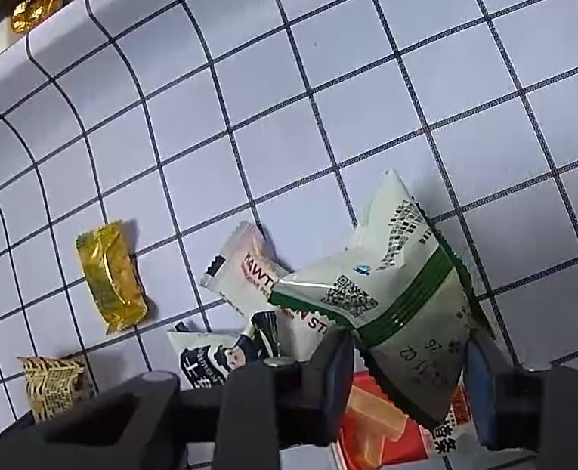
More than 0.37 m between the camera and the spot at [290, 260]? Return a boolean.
False
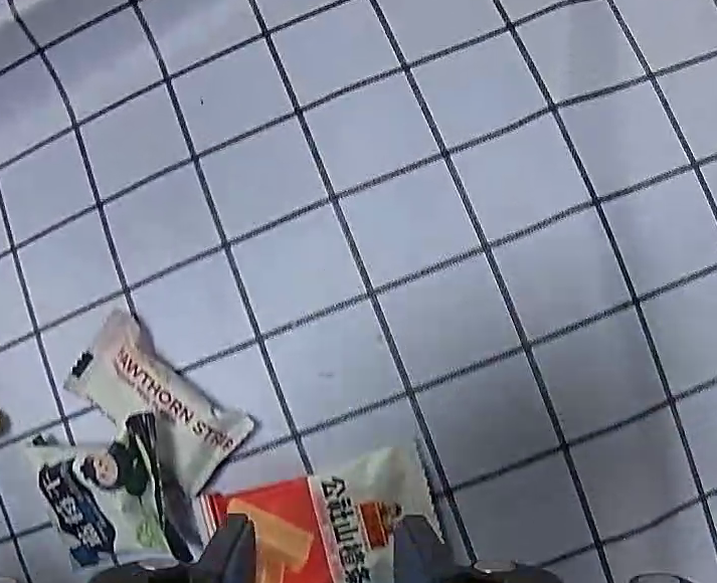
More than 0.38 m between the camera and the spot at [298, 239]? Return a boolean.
False
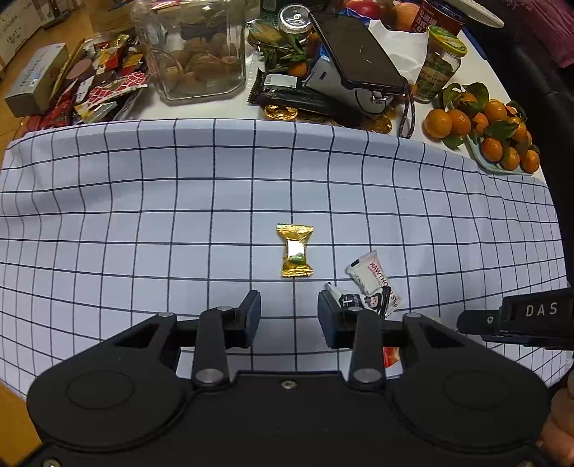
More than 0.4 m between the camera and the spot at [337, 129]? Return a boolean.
False
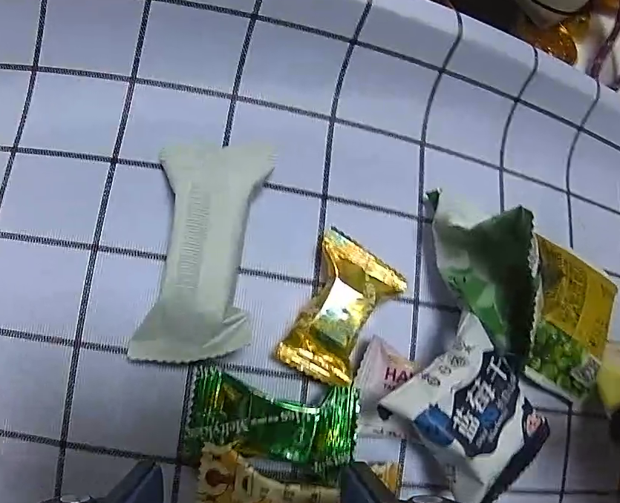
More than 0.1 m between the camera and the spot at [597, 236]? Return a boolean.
True
